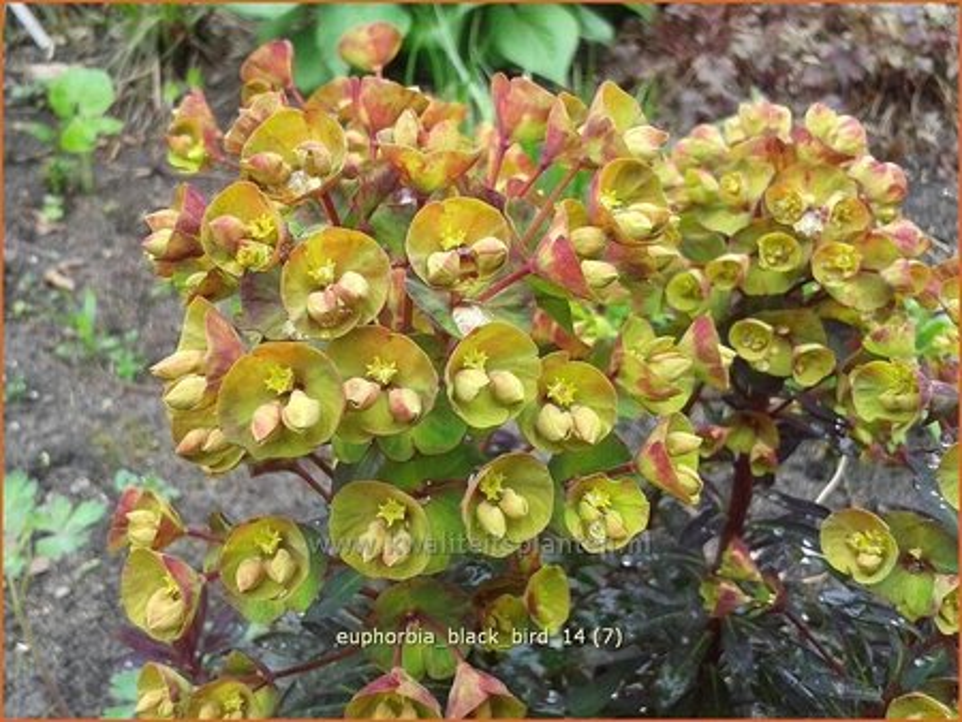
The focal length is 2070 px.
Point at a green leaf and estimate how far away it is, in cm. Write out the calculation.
Location: (80, 92)
Opposite edges: (48, 99), (112, 88)
Size in the image = √((112 − 48)² + (99 − 88)²) = 65 px
Physical size ≈ 2.5 cm
Depth = focal length × physical size ÷ size in the image = 2070 × 2.5 ÷ 65 = 79.6 cm
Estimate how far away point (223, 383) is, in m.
0.405
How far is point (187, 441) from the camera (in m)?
0.416
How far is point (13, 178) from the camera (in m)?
0.802
